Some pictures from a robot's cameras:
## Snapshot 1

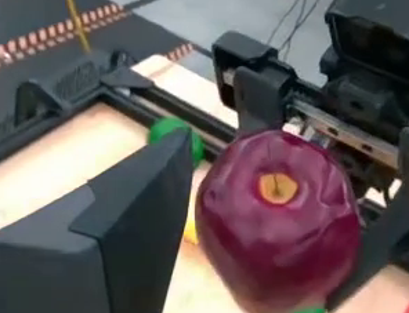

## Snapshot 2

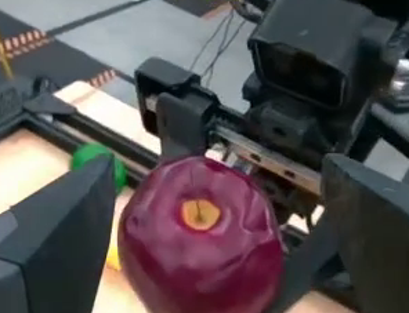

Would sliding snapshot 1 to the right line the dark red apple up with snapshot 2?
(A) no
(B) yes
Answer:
A
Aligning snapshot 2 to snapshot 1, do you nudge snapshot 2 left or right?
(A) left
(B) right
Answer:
B
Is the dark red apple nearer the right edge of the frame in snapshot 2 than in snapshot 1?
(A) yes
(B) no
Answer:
B
